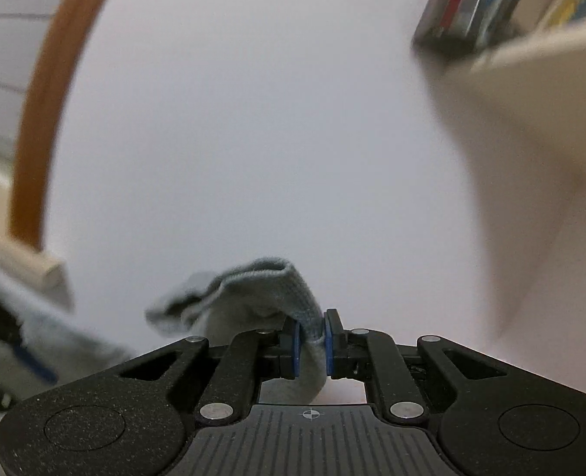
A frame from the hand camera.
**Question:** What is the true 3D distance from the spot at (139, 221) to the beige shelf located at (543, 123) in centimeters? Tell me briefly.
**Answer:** That's roughly 42 cm.

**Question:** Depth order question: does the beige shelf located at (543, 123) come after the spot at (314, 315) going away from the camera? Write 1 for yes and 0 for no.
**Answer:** 1

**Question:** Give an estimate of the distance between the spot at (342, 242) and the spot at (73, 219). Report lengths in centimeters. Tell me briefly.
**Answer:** approx 32 cm

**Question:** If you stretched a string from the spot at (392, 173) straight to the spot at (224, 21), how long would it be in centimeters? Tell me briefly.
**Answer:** The distance is about 23 cm.

